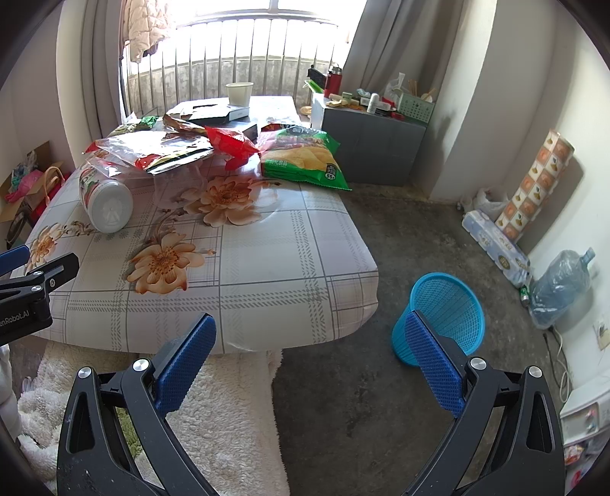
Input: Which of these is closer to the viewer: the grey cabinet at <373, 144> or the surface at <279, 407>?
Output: Looks like the surface at <279, 407>.
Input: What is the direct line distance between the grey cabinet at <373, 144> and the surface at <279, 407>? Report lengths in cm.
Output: It's about 117.3 cm.
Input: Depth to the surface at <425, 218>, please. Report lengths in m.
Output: Roughly 1.123 m from the viewpoint.
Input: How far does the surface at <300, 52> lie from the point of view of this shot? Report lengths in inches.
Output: 63.1 in.
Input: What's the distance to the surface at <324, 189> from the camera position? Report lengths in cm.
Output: Looks like 30.6 cm.
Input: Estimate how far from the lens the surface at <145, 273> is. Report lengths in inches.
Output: Looks like 7.3 in.
